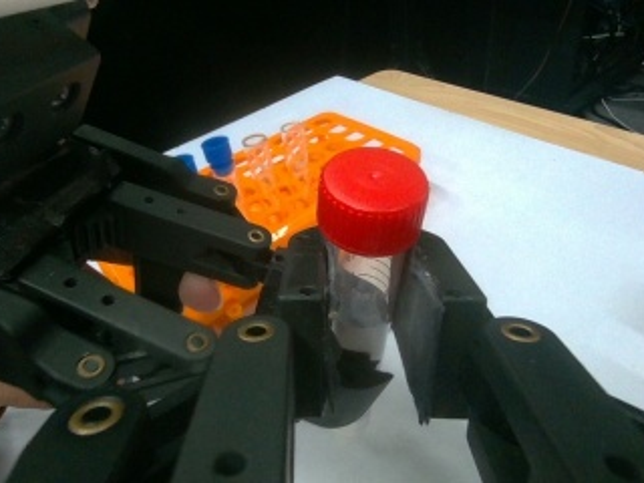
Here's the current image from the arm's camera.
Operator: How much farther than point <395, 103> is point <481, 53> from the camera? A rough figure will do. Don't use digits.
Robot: ninety-two centimetres
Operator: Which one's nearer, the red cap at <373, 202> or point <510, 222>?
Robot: the red cap at <373, 202>
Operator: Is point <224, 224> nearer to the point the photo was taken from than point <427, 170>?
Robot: yes
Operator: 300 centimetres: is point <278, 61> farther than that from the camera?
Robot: no
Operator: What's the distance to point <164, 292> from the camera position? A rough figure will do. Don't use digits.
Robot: fifteen centimetres
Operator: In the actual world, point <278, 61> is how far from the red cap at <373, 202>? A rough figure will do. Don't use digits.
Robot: one hundred twenty-nine centimetres
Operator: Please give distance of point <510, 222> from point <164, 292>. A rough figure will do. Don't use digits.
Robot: twenty-seven centimetres
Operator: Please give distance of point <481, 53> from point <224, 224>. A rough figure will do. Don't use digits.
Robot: one hundred fifty-six centimetres
